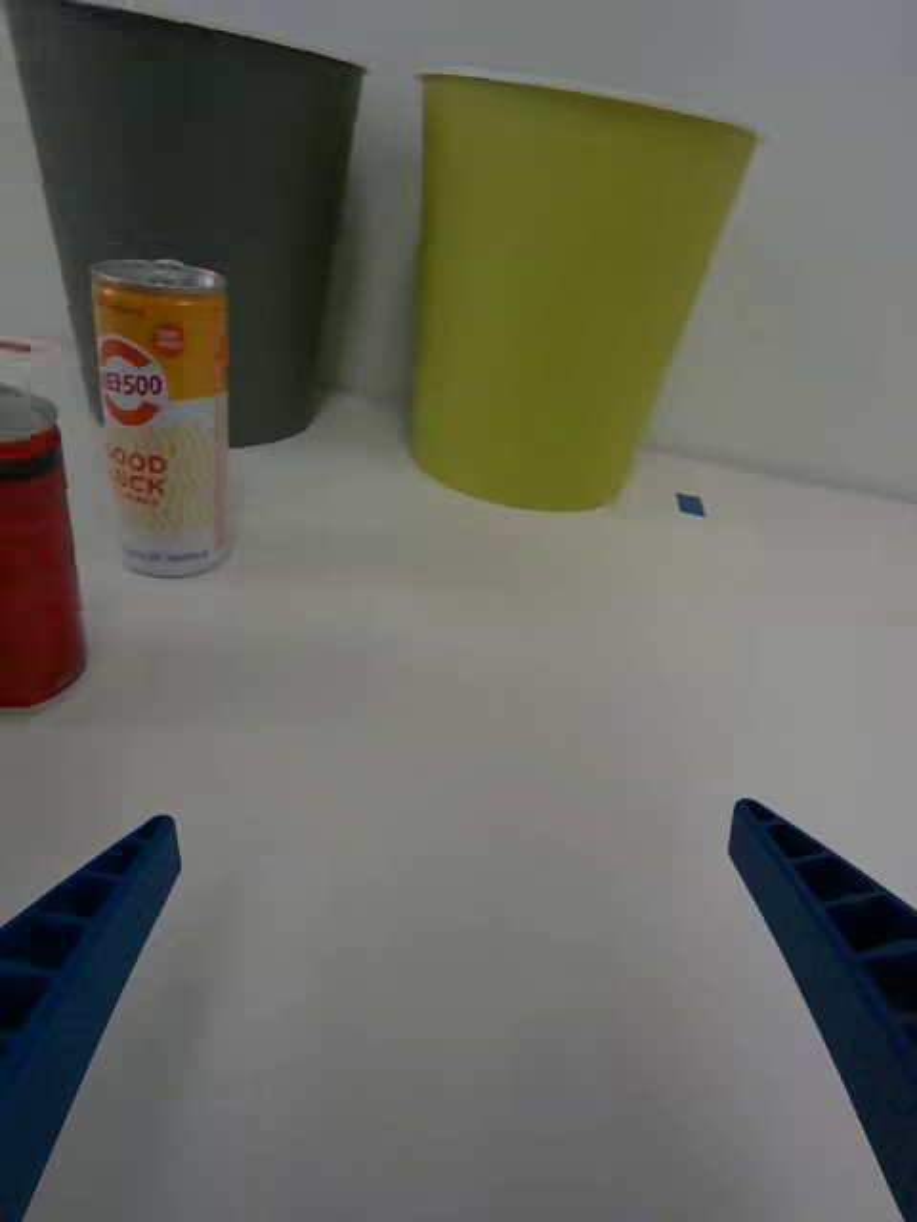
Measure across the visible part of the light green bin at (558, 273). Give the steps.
Real size ≈ 22.7 cm
Edge pixels: (520, 506), (592, 94)
Size in pixels = √((592 - 520)² + (506 - 94)²) = 418 px
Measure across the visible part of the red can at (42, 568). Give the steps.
Real size ≈ 10.7 cm
Edge pixels: (42, 400), (42, 701)
Size in pixels = 701 - 400 = 301 px
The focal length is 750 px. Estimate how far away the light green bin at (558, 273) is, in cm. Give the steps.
Distance = focal length · real size / size in pixels = 750 · 22.7 / 418 = 40.7 cm
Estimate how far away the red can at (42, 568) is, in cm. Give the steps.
Distance = focal length · real size / size in pixels = 750 · 10.7 / 301 = 26.7 cm
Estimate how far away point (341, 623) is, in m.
0.354
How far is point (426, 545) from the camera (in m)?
0.433
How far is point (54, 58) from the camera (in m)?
0.376
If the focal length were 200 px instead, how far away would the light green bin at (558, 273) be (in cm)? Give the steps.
Distance = focal length · real size / size in pixels = 200 · 22.7 / 418 = 10.9 cm
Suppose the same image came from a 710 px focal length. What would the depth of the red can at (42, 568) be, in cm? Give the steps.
Distance = focal length · real size / size in pixels = 710 · 10.7 / 301 = 25.2 cm
